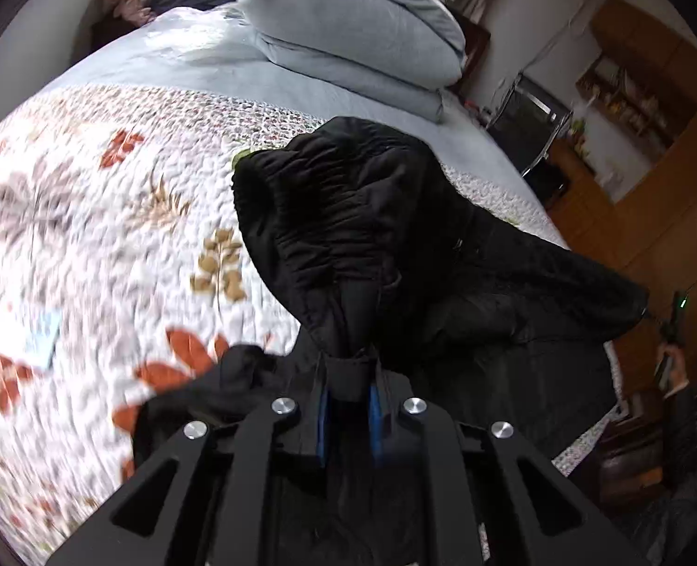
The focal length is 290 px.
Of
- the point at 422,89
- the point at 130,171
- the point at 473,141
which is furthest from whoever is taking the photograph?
the point at 473,141

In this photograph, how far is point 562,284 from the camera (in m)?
0.217

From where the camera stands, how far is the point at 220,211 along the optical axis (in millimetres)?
292

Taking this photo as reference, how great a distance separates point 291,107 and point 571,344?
0.622m

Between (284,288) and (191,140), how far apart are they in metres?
0.343

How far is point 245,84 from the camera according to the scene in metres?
0.491

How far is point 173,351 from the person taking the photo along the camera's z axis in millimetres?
191

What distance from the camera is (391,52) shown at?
0.605 m

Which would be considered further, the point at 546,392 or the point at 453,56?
the point at 453,56

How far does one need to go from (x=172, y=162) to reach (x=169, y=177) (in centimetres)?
3.1

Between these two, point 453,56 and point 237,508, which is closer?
point 237,508

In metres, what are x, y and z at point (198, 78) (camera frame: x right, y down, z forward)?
(-0.317, -0.433, 0.426)

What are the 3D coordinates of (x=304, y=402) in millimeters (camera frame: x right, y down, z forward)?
(-13, 35, 77)

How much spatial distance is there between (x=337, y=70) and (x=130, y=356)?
0.842 meters

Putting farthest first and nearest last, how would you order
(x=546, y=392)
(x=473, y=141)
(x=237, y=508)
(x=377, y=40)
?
(x=473, y=141) → (x=377, y=40) → (x=546, y=392) → (x=237, y=508)

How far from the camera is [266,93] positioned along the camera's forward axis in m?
0.506

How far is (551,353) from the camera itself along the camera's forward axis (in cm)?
19.6

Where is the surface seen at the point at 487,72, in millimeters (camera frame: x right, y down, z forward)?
(1070, -1617, 1545)

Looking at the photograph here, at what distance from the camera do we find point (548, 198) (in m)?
1.518

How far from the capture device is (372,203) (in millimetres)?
128

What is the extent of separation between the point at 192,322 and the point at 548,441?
12.47 inches

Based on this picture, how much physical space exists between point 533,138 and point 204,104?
5.216 feet

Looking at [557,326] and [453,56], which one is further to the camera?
[453,56]
